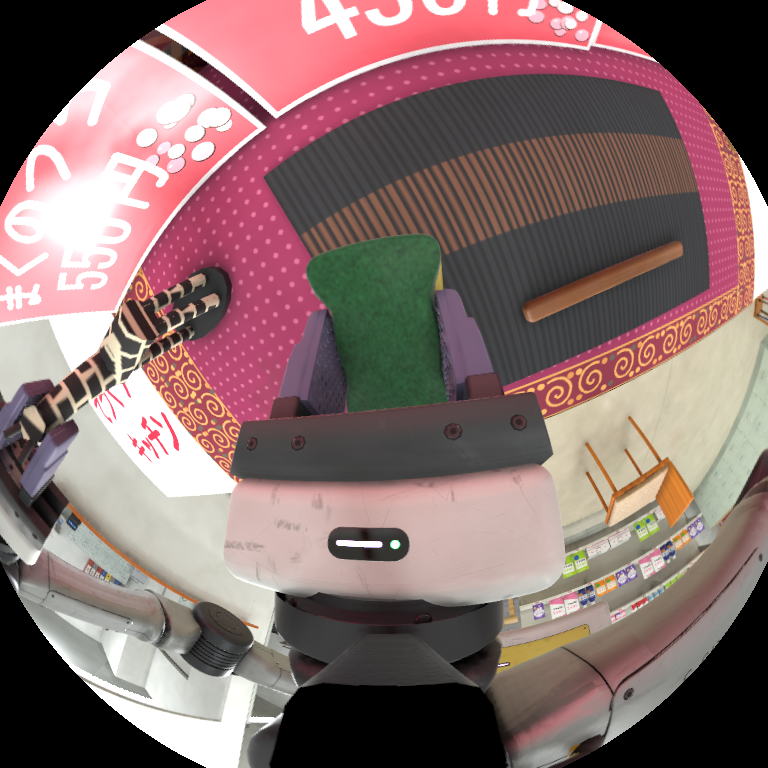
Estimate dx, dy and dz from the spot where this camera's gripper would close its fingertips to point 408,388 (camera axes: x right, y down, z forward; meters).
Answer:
(0.011, 0.031, 0.005)

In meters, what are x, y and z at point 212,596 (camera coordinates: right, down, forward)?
(-1.305, 1.617, 1.135)

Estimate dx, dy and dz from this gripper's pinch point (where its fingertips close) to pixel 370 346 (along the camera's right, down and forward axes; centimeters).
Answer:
(-0.8, 1.1, -0.5)

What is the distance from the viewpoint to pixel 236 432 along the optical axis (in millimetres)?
281

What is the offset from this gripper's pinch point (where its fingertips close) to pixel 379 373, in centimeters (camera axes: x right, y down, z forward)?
(-0.4, 2.4, 0.2)

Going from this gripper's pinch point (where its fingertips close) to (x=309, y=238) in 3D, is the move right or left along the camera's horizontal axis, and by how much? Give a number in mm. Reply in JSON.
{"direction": "left", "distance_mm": 57}

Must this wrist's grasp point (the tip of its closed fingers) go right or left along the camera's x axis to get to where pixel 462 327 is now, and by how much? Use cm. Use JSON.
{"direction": "right", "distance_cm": 2.8}

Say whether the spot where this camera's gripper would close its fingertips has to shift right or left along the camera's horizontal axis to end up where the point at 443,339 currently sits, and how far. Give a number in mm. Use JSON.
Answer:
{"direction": "right", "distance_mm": 23}

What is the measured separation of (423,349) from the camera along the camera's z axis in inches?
4.71

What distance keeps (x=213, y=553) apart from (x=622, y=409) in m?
2.970

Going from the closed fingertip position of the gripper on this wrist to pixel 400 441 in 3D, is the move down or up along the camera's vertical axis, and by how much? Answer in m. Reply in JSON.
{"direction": "down", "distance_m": 0.044}

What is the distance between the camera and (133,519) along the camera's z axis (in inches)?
35.91

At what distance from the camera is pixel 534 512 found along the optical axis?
4.5cm

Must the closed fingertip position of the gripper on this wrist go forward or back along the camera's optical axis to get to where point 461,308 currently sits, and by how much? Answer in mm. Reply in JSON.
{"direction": "back", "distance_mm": 30}

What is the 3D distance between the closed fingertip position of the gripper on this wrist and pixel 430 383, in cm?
3.6

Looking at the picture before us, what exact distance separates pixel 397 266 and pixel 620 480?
2.445 meters

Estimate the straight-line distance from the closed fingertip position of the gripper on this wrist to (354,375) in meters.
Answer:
0.030

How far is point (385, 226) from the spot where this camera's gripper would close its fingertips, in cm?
8.4

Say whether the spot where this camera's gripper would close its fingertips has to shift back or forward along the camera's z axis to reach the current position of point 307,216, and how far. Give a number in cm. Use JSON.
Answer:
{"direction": "forward", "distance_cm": 2.4}

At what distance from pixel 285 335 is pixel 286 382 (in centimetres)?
13.1
